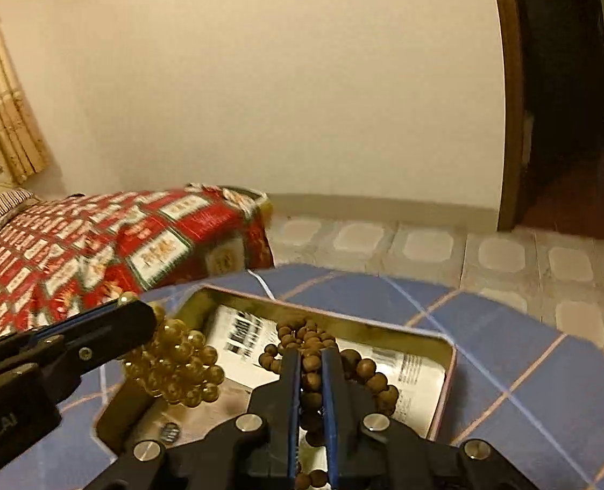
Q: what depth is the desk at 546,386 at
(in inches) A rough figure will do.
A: roughly 6 inches
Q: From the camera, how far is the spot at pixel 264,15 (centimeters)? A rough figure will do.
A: roughly 104 centimeters
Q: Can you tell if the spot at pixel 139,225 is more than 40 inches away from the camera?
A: no
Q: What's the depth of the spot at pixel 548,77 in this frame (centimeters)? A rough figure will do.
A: roughly 169 centimeters
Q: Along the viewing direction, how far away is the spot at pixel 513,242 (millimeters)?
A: roughly 1098 millimeters
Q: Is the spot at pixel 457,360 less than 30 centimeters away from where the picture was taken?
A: yes
